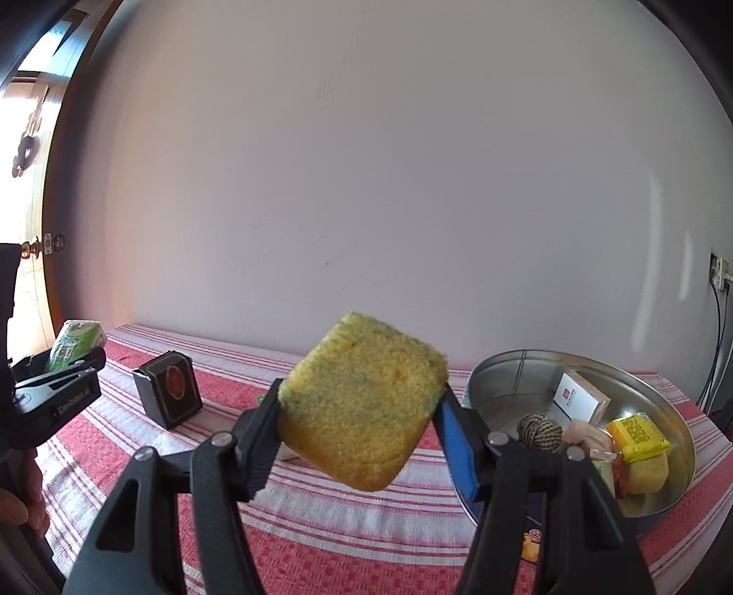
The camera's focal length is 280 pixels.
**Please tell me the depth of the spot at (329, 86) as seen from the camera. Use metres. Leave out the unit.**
0.306

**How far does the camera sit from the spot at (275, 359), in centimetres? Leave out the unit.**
39.8

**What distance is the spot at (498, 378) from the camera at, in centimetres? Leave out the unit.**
29.2

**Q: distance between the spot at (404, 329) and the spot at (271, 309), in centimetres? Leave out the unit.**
20.2

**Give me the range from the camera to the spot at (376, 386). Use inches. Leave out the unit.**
3.9

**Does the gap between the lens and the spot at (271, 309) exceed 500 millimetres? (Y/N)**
N

